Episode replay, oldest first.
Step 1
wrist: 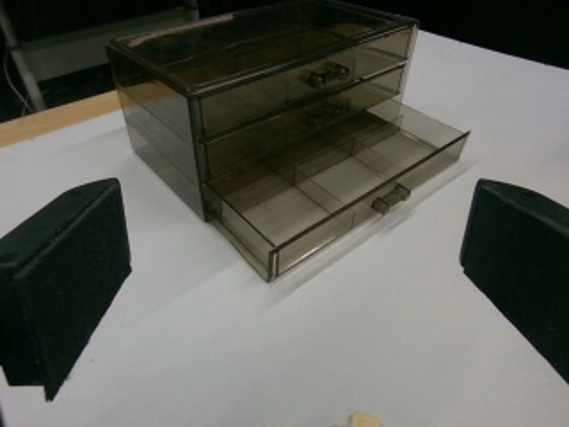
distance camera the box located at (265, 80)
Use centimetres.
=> It's about 26cm away.
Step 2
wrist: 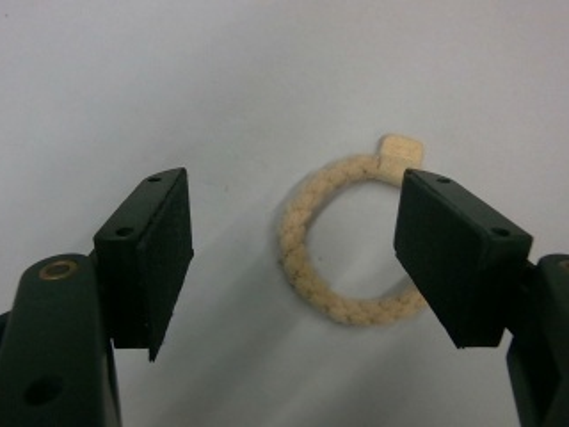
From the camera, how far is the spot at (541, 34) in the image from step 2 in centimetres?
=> It's about 14cm away.
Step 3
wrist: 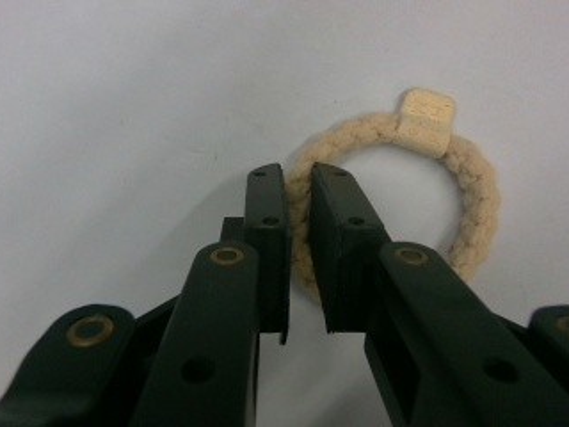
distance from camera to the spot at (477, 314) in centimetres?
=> Somewhere near 6cm.
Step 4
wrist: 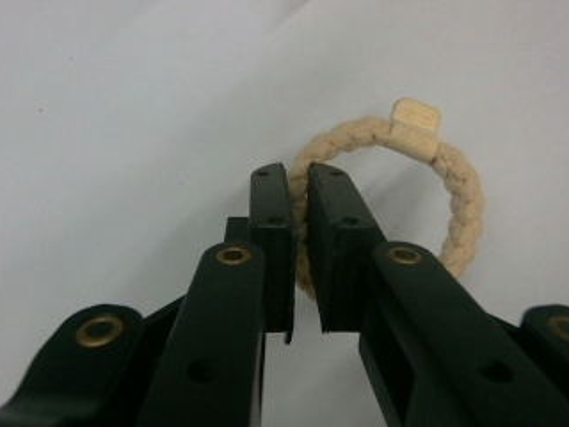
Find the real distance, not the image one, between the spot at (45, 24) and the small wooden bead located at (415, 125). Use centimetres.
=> About 16cm.
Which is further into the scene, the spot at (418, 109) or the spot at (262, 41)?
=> The spot at (262, 41), by depth.
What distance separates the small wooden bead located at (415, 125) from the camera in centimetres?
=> About 10cm from the camera.
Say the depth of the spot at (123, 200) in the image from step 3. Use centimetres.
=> About 11cm from the camera.
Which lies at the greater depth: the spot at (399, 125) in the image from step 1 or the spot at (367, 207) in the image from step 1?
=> The spot at (399, 125) in the image from step 1 lies farther out.
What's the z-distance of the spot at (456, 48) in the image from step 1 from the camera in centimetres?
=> Roughly 59cm from the viewpoint.
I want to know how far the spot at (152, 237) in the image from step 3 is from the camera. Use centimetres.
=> Looks like 11cm.
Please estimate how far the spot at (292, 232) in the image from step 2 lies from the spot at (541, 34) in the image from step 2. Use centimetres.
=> Roughly 12cm.
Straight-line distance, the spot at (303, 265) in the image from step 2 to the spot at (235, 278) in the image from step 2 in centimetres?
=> 2cm
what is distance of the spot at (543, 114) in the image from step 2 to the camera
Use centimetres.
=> Depth: 14cm.
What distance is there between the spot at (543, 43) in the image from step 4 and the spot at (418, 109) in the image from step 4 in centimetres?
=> Close to 9cm.
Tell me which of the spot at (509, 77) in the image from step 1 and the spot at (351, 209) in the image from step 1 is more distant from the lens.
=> The more distant is the spot at (509, 77) in the image from step 1.
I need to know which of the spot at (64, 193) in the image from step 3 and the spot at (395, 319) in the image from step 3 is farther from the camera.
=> The spot at (64, 193) in the image from step 3, by depth.
